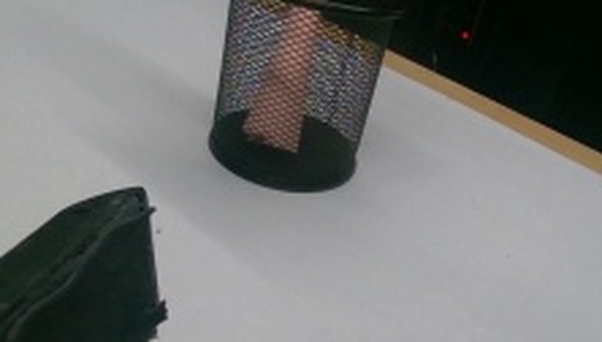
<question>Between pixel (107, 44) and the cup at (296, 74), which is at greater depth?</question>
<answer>Pixel (107, 44), it's more distant.</answer>
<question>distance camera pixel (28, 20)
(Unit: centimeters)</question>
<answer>The camera is 42.4 centimeters from pixel (28, 20).</answer>
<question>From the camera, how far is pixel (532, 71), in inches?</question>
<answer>Looks like 69.7 inches.</answer>
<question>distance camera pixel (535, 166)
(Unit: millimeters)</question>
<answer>Somewhere near 396 millimeters.</answer>
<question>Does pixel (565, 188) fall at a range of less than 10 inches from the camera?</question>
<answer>Nope.</answer>
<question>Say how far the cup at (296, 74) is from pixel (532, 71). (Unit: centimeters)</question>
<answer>167.9 centimeters or so.</answer>
